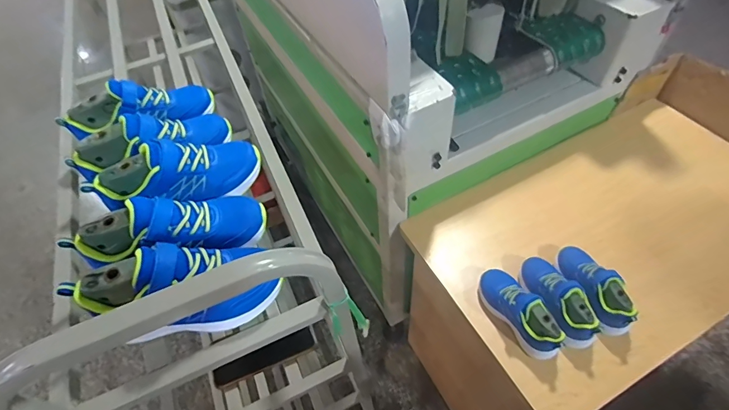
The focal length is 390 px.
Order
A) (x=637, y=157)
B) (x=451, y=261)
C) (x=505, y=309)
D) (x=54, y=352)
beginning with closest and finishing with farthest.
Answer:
(x=54, y=352), (x=505, y=309), (x=451, y=261), (x=637, y=157)

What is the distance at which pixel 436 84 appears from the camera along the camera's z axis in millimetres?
674

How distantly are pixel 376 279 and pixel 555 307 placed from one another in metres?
0.593

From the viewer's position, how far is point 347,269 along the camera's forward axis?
1604mm

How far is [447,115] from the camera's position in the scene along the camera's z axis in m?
0.686

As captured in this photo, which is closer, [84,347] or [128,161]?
[84,347]

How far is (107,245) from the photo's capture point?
1.302 feet

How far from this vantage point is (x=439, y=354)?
1137 mm

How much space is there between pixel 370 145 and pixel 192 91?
313 millimetres

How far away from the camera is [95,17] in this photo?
41.76 inches

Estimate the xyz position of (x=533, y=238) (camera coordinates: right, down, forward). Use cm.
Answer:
(35.8, 7.2, 82.6)

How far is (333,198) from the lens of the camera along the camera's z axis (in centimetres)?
126.4

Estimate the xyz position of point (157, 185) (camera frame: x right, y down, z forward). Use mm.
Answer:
(-237, -22, 445)

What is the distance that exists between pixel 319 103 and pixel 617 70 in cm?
67.4

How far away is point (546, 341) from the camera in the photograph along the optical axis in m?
0.631

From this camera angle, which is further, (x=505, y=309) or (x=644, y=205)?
(x=644, y=205)

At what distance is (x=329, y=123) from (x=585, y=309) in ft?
2.061

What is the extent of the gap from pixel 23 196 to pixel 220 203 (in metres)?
1.961

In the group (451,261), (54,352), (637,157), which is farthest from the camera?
(637,157)

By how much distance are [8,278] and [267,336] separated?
5.925 ft

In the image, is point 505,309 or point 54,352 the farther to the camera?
point 505,309

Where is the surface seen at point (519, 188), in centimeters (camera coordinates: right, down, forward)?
(36.5, -3.8, 91.8)

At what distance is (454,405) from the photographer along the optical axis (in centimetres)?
125.1
